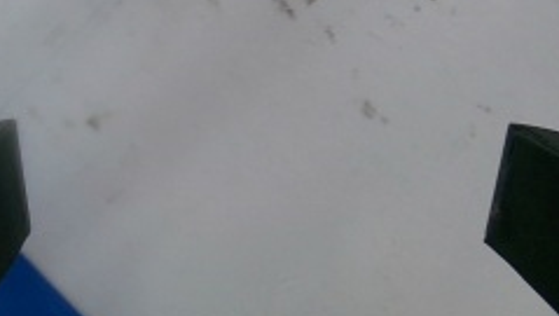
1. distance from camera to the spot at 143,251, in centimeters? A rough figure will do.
Around 27 cm
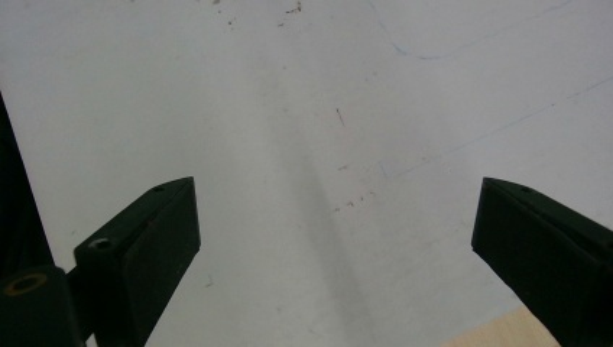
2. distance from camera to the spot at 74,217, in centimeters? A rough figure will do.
Around 23 cm
